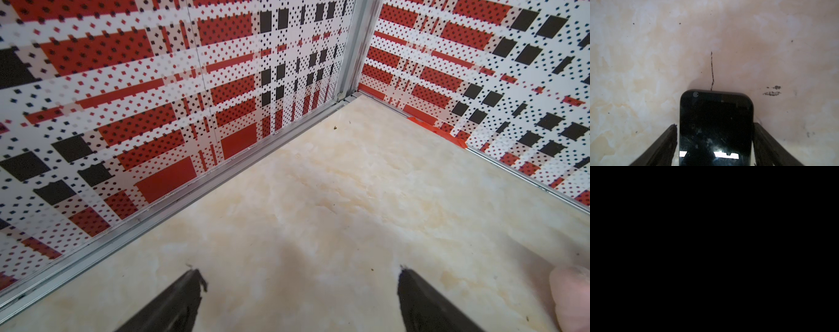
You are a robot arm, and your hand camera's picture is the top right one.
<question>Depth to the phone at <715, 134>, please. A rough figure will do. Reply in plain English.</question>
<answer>The distance between the camera and the phone at <715, 134> comes out to 9 centimeters.</answer>
